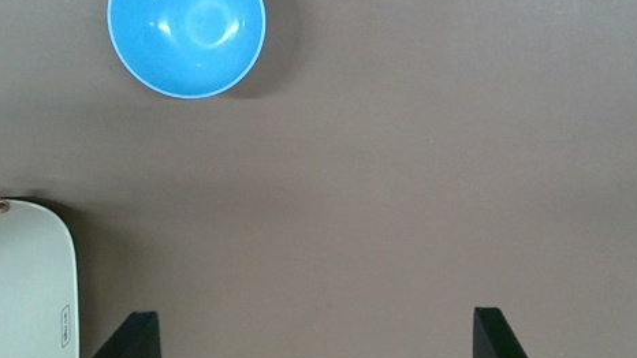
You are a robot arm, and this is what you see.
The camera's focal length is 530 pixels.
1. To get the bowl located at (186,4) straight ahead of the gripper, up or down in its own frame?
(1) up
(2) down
1
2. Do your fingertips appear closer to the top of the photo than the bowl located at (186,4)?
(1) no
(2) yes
1
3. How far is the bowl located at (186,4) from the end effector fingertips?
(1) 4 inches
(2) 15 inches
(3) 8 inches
2
